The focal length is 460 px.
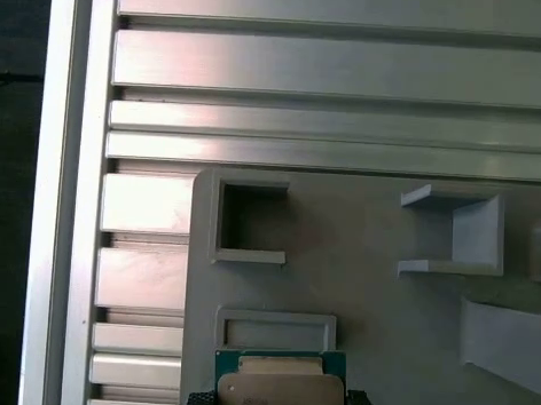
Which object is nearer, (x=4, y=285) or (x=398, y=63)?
(x=398, y=63)

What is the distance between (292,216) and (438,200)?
0.070 metres

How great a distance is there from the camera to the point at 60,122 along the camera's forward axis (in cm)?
24.4

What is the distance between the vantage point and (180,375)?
0.223 metres

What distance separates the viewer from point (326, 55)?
25.3cm

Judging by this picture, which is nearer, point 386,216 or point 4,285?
point 386,216

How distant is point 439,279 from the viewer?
0.233 metres

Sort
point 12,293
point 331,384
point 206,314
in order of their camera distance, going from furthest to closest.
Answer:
point 12,293 → point 206,314 → point 331,384

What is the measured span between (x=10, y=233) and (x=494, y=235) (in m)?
1.125

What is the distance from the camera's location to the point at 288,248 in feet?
0.765

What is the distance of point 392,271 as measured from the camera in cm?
23.3

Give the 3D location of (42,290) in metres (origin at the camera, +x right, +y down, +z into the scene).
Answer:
(-0.120, 0.046, 0.233)

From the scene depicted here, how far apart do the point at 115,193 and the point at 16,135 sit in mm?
1024

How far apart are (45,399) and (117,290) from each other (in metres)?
0.069

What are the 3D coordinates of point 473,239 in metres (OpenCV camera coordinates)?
(0.095, 0.017, 0.214)

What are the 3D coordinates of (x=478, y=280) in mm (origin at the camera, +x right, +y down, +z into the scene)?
(107, 40, 234)

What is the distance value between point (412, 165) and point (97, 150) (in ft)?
0.552

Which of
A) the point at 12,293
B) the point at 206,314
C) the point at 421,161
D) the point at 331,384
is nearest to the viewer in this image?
the point at 331,384

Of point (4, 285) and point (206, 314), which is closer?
point (206, 314)

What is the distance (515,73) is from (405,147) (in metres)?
0.073

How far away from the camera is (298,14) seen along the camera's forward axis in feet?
0.837

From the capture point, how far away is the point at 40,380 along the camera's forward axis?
22.7 centimetres

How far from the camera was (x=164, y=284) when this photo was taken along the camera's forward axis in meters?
0.236
